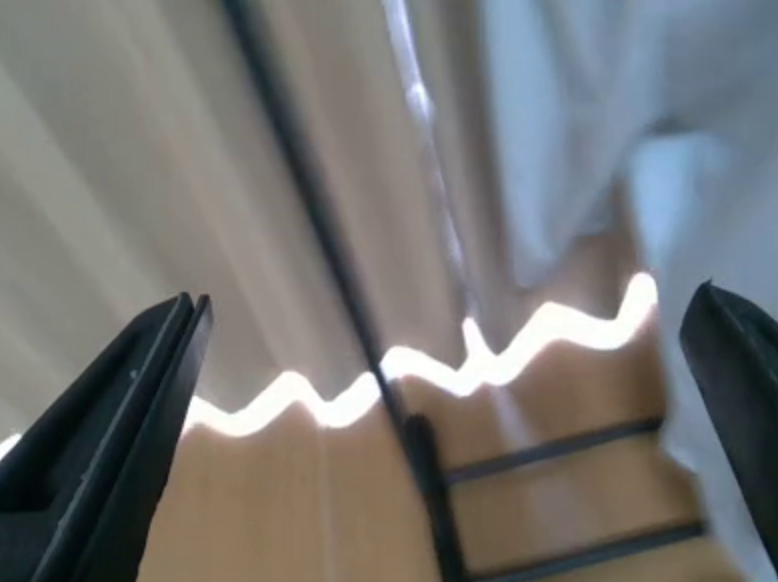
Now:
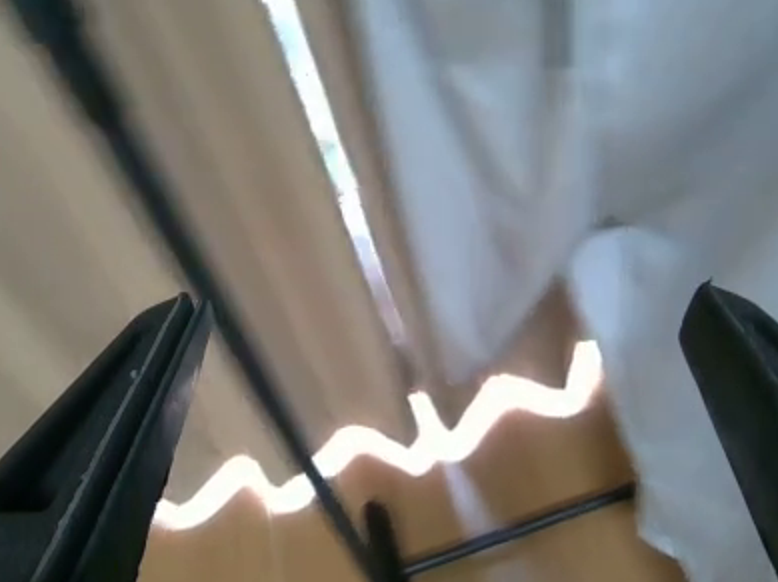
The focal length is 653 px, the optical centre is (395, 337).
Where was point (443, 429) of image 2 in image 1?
[490, 354]
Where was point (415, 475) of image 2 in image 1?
[460, 395]
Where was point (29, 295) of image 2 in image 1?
[113, 194]
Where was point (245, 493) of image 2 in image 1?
[296, 406]
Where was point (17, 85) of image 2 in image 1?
out of view
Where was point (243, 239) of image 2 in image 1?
[312, 147]
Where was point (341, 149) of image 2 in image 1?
[410, 59]
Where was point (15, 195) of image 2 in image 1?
[106, 94]
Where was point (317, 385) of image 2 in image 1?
[371, 299]
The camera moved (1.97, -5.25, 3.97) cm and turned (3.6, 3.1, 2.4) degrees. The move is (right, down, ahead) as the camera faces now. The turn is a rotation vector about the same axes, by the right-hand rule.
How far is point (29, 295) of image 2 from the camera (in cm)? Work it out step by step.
Match in image 1: (113, 194)
Lens distortion: small
Corrected for the turn = (113, 194) rotated by (-3.6, -3.1, -2.4) degrees = (68, 246)
Shift in y = 246 - 295 = -49 px
Pixels from centre = 246 - 337 = -91 px
Depth = (focal length × move down - pixels from centre × move ahead) / shift = (653 × (-5.25) - (-91) × 3.97) / (-49) = (-3428.25 - (-361.27)) / (-49) = -3066.98 / (-49) = 62.6 cm
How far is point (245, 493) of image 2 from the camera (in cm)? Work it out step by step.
Match in image 1: (296, 406)
Lens distortion: small
Corrected for the turn = (296, 406) rotated by (-3.6, -3.1, -2.4) degrees = (262, 454)
Shift in y = 454 - 493 = -39 px
Pixels from centre = 454 - 337 = 117 px
Depth = (focal length × move down - pixels from centre × move ahead) / shift = (653 × (-5.25) - 117 × 3.97) / (-39) = (-3428.25 - 464.49) / (-39) = -3892.74 / (-39) = 99.8 cm
